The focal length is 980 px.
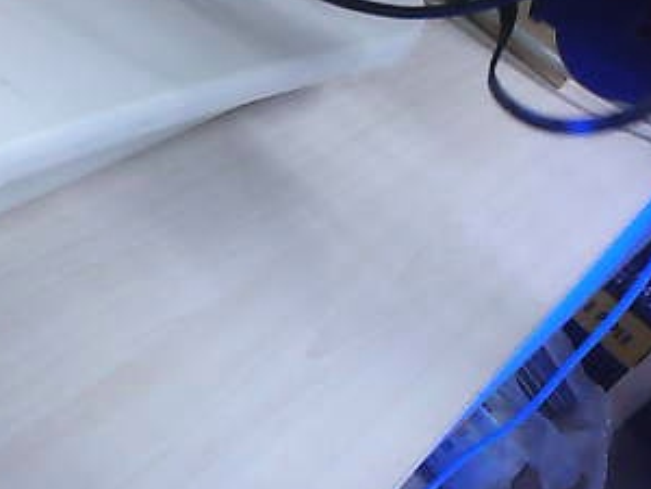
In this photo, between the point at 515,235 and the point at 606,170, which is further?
the point at 606,170

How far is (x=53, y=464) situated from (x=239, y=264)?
12.7 cm

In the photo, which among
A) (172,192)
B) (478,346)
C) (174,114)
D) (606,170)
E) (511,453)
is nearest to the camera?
(174,114)

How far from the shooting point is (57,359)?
12.48 inches

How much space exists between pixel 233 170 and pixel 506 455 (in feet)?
3.43

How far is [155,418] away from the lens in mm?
320

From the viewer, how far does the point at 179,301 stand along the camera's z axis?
1.186 feet

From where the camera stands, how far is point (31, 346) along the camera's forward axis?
1.035ft

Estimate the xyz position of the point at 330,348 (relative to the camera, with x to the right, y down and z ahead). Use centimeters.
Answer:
(0.2, 4.1, 38.3)

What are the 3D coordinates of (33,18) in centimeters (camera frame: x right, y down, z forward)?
(-10.1, -7.8, 33.7)

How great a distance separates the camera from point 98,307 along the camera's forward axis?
0.34m

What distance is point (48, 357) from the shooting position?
31.6cm

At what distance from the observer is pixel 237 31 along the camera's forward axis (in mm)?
395

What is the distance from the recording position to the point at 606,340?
159.7 cm

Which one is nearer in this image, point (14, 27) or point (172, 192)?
point (14, 27)

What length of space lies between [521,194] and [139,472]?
297 mm

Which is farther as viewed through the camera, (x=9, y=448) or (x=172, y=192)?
(x=172, y=192)

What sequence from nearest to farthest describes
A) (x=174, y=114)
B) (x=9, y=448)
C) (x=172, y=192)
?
(x=9, y=448)
(x=174, y=114)
(x=172, y=192)

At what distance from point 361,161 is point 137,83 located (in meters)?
0.17

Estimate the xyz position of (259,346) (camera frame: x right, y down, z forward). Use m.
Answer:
(-0.025, 0.038, 0.366)

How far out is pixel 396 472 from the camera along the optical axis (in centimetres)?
35.7

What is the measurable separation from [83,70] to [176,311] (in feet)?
0.30

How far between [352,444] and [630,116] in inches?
6.00
